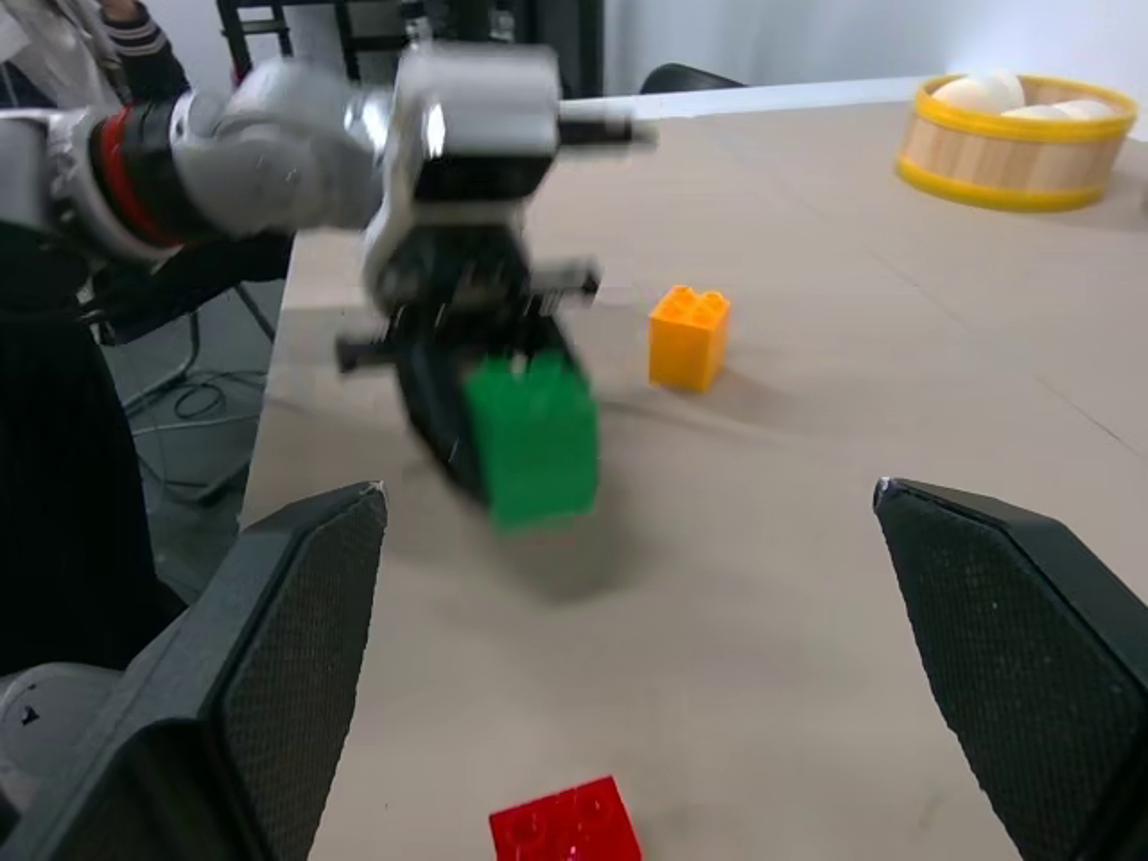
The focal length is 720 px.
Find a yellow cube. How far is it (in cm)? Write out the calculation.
Pixel: (687, 321)
Edge pixels: (681, 389), (692, 290)
Span in pixels = √((692 - 681)² + (389 - 290)²) = 100 px
Physical span ≈ 4.7 cm
Depth = focal length × physical span / span in pixels = 720 × 4.7 / 100 = 33.8 cm
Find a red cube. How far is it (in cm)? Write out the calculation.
Pixel: (580, 824)
Edge pixels: (490, 818), (628, 818)
Span in pixels = 628 - 490 = 138 px
Physical span ≈ 3.0 cm
Depth = focal length × physical span / span in pixels = 720 × 3.0 / 138 = 15.7 cm
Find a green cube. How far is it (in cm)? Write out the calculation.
Pixel: (535, 417)
Edge pixels: (524, 368), (555, 516)
Span in pixels = √((555 - 524)² + (516 - 368)²) = 151 px
Physical span ≈ 4.8 cm
Depth = focal length × physical span / span in pixels = 720 × 4.8 / 151 = 22.9 cm
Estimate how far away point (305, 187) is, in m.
0.286
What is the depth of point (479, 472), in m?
0.221
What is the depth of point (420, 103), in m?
0.202
